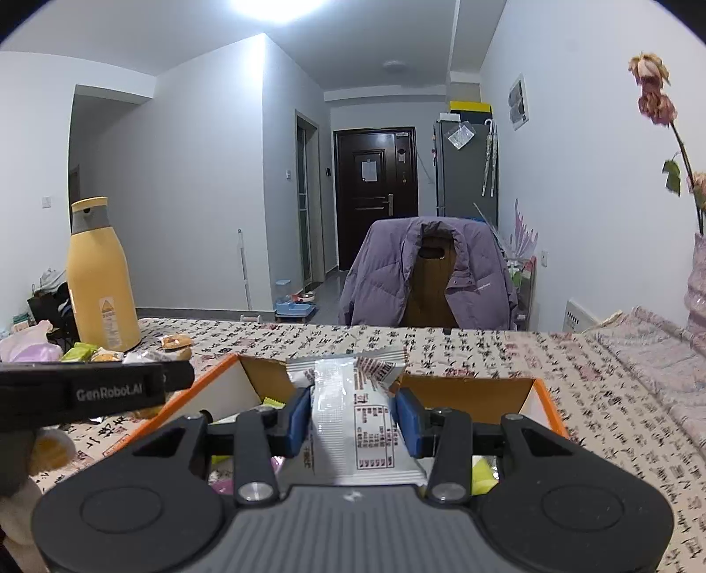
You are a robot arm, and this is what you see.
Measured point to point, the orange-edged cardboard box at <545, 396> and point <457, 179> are 9.3 feet apart.
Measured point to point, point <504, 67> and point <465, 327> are 7.2 feet apart.
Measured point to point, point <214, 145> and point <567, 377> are 9.9 feet apart.
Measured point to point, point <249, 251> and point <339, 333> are 7.7 feet apart.
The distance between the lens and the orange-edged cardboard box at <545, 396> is 0.8 feet.
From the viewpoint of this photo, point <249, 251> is 8.9 feet away.
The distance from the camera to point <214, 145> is 8.0 feet.
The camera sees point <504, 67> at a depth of 5.8 feet.
